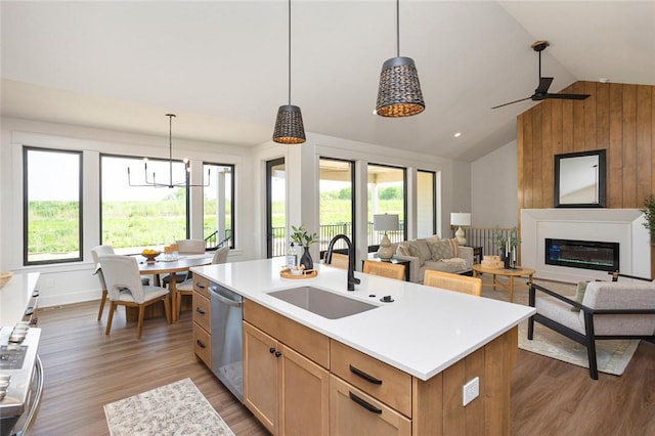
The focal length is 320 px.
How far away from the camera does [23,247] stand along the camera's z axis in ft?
15.0

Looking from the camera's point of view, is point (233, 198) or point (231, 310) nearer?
point (231, 310)

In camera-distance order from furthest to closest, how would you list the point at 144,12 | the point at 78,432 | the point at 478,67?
the point at 478,67 → the point at 144,12 → the point at 78,432

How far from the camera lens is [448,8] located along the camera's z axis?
3561mm

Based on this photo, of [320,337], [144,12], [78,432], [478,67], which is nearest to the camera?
[320,337]

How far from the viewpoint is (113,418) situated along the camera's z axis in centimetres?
222

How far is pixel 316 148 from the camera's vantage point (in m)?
5.33

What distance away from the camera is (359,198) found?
237 inches

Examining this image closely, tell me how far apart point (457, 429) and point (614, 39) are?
494 centimetres

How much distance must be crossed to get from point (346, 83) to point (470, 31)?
1.64 m

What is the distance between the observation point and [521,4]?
379 centimetres

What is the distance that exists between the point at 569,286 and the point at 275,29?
6653 mm

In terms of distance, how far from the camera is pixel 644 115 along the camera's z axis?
543 cm

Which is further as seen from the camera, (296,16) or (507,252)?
(507,252)

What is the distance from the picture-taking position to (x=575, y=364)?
2.93 m

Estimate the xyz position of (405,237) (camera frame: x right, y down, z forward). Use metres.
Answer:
(1.78, 0.45, 7.37)

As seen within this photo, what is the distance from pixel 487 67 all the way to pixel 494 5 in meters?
1.09

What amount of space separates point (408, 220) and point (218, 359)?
5.55 meters

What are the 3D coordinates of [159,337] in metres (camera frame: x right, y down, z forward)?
(-1.89, 1.34, 3.63)

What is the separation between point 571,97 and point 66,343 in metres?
7.14

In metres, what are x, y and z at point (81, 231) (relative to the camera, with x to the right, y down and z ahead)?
(-3.84, 0.22, 5.04)

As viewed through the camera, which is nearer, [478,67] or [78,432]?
[78,432]

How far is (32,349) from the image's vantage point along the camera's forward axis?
122 centimetres
